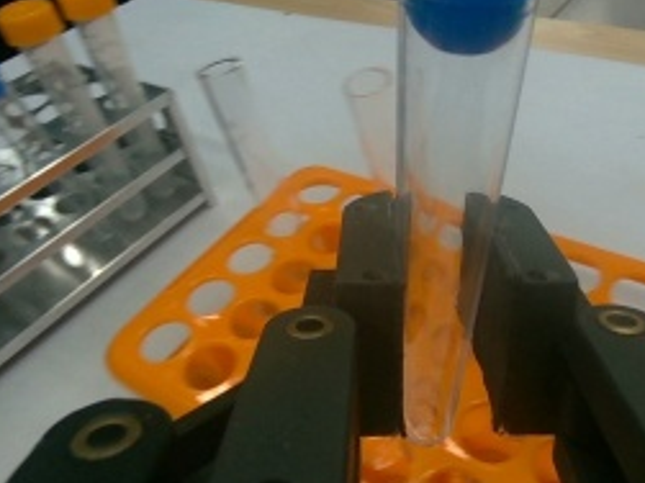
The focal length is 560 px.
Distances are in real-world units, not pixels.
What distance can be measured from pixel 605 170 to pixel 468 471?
0.699 ft

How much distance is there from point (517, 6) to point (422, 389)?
0.203 ft

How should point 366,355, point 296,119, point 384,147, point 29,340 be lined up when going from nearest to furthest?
point 366,355
point 384,147
point 29,340
point 296,119

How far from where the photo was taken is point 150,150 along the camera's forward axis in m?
0.299

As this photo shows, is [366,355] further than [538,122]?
No

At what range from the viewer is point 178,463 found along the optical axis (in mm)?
65

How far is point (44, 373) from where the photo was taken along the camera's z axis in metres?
0.265

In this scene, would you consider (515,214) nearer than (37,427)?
Yes

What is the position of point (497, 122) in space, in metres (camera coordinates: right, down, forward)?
(0.020, -0.014, 0.062)

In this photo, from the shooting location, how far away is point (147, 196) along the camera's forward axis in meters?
0.313

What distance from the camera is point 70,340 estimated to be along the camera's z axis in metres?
0.277

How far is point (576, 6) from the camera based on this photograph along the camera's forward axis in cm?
198.3

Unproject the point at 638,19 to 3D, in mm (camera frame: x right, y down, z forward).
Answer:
(1100, -777, 1821)

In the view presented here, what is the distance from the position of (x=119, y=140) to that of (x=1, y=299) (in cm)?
9.0

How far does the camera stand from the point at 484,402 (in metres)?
0.158

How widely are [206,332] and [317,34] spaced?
359 millimetres

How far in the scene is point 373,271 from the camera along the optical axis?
3.18 inches

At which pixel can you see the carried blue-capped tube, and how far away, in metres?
(463,132), 0.062 metres
